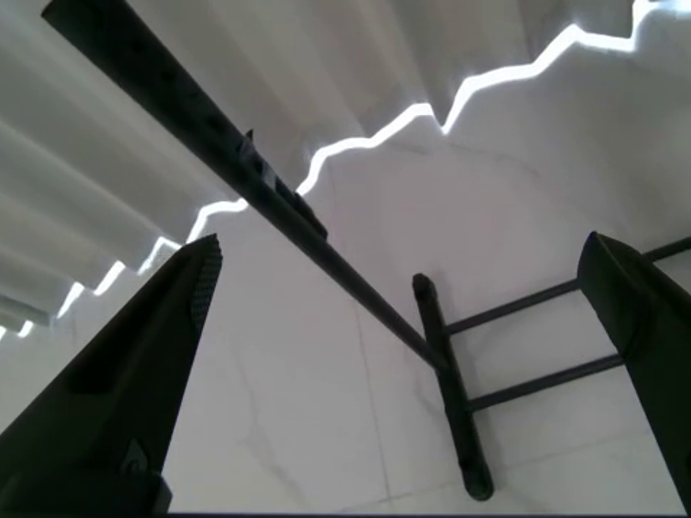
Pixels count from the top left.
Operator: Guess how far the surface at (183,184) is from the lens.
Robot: 48.0 inches, roughly.
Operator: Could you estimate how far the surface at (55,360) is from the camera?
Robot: 52.3 inches, roughly.
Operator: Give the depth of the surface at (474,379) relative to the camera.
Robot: Roughly 31.0 inches from the viewpoint.
